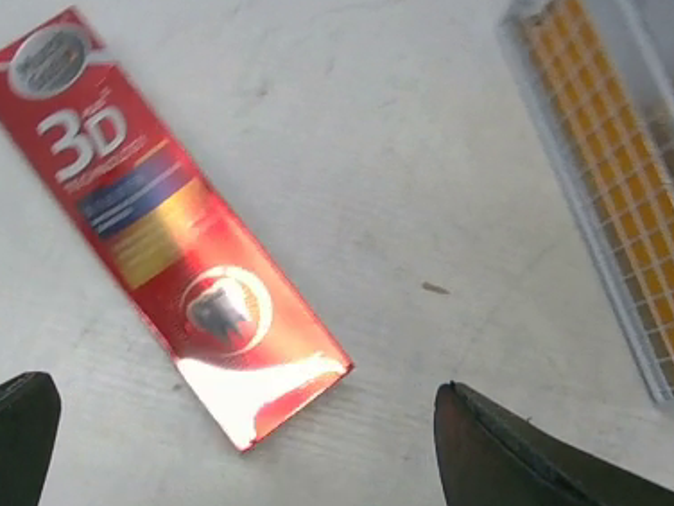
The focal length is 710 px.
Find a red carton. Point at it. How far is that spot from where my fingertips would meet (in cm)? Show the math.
Where the fingertips would meet: at (243, 396), depth ~ 14.9 cm
Red carton: at (244, 338), depth ~ 27.2 cm
Forward = object depth - fingertip depth = 27.2 - 14.9 = 12.3 cm
Right of the fingertips ~ -0.4 cm
Down from the fingertips ~ -0.8 cm
Total distance = sqrt(forward**2 + right**2 + down**2) = sqrt(12.3**2 + (-0.4)**2 + (-0.8)**2) = 12.3 cm
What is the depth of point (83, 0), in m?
0.34
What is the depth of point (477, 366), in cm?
31.3
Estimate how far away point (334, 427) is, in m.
0.30
